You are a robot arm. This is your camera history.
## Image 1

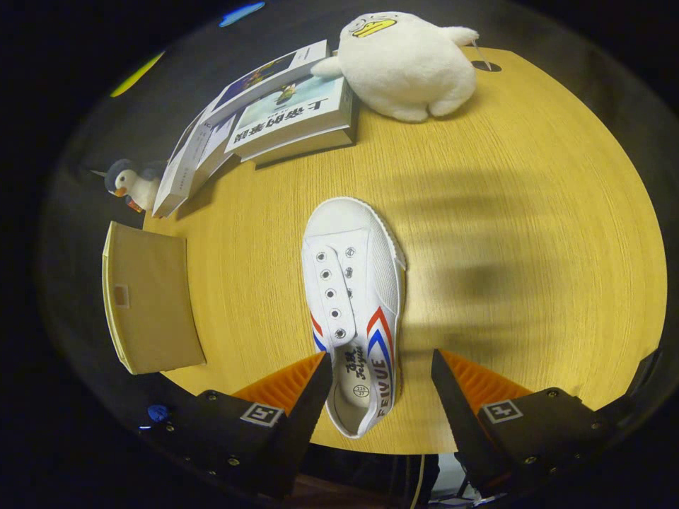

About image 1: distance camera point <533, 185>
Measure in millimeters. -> 169
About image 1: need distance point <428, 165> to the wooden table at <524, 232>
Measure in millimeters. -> 129
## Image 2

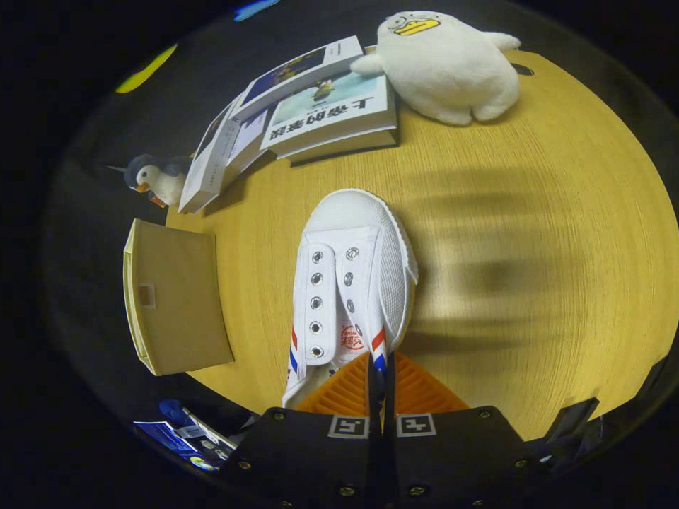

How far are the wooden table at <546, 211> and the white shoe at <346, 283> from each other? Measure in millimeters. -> 213
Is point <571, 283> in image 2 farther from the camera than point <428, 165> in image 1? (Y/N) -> N
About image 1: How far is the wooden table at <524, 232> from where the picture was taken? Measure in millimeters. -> 170
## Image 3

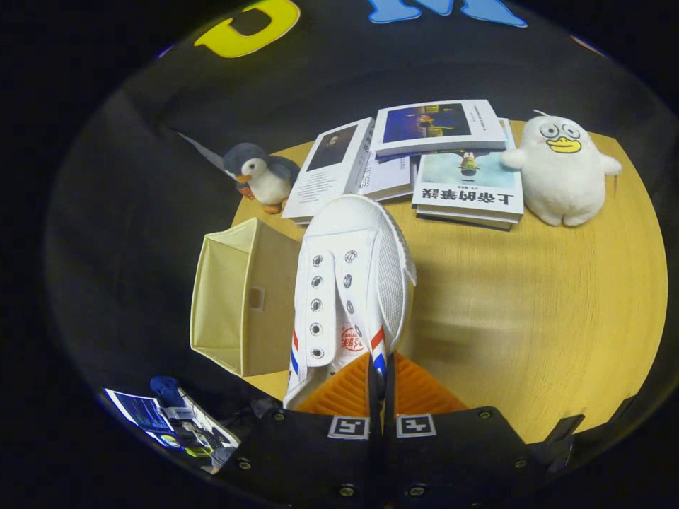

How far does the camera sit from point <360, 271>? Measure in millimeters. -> 136
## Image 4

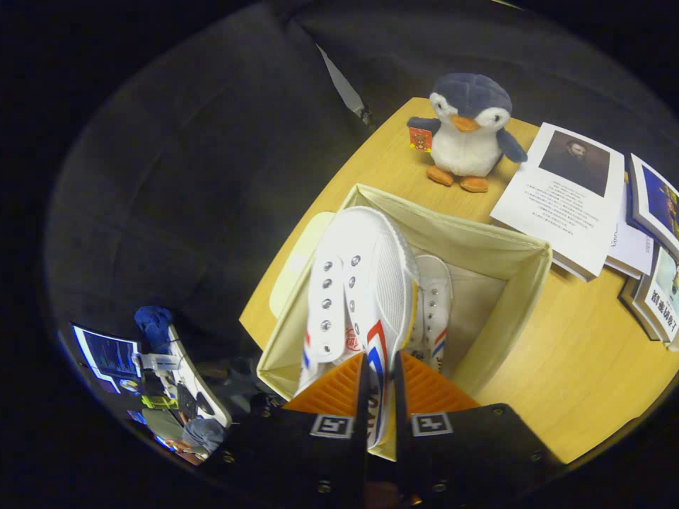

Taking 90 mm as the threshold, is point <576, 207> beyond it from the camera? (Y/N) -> Y
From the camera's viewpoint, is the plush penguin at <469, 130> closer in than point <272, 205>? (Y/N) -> Y
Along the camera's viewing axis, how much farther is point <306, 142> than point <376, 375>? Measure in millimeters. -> 690
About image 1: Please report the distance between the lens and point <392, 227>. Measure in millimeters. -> 227
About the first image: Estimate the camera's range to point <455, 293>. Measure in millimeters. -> 191
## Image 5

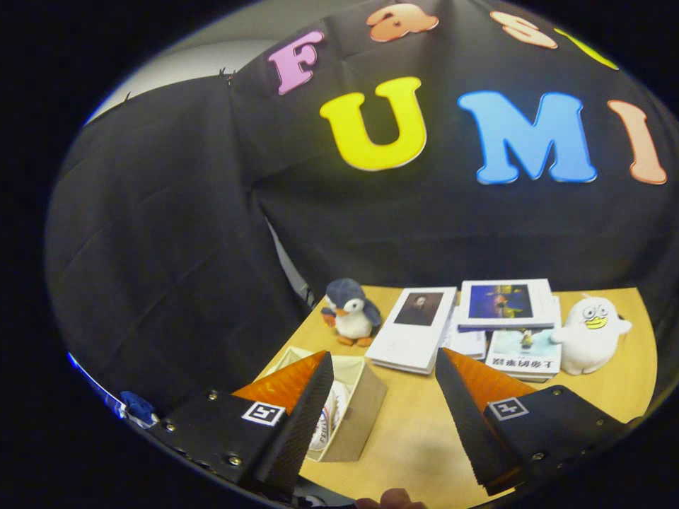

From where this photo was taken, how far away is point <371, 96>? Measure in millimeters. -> 544
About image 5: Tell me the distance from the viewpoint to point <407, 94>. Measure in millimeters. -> 488
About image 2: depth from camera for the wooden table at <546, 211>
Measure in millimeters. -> 161
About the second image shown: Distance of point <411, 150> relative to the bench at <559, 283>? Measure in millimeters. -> 236
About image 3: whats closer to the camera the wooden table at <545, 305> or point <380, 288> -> point <380, 288>
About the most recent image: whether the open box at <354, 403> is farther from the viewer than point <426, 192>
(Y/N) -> N
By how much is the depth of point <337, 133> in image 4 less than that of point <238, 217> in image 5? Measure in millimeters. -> 180
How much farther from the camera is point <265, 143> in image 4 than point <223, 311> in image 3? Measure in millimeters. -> 242
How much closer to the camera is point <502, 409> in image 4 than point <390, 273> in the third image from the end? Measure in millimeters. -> 81
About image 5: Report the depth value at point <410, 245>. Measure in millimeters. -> 768
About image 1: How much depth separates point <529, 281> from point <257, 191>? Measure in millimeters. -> 158
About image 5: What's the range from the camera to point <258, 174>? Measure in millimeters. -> 1005
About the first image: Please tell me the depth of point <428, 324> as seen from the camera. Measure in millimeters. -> 197
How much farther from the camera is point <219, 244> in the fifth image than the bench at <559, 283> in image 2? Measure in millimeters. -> 829
